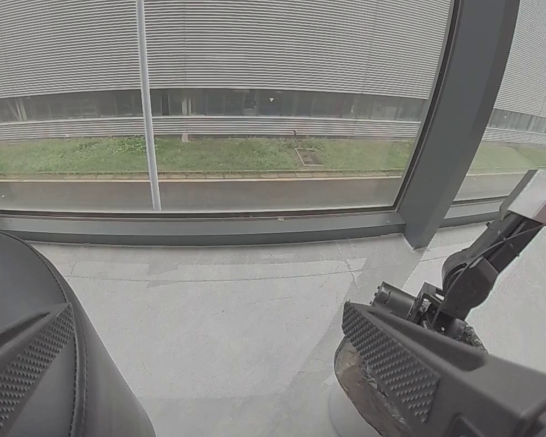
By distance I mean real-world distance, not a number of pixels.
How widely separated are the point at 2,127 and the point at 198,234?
2.145ft

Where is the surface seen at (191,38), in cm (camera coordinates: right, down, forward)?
(-17.0, -40.4, 53.7)

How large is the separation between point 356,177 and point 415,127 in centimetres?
24.4

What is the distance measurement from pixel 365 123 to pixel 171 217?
638mm

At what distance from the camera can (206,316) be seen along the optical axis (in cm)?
66.6

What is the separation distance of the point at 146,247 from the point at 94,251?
157 millimetres

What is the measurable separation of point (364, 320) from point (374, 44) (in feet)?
2.501

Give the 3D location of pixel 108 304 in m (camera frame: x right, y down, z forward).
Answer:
(-0.392, 0.229, 0.624)

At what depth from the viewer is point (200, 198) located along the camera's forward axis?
825 mm

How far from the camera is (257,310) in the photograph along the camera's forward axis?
706 millimetres

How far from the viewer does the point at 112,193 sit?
74.6cm

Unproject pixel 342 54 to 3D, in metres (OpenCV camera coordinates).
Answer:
(0.193, -0.401, 0.649)

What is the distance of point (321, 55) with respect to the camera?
638 millimetres

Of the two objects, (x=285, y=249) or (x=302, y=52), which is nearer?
(x=302, y=52)

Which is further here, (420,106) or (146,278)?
(420,106)

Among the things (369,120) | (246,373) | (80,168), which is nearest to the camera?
(246,373)

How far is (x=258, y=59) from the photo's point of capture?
608 mm

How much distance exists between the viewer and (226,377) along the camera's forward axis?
569mm

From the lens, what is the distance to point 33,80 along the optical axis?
0.481 m

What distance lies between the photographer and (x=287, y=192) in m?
0.884

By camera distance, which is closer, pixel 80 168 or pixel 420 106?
pixel 80 168

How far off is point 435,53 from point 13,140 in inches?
48.69

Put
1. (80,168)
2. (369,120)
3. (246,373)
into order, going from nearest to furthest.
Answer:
1. (246,373)
2. (80,168)
3. (369,120)
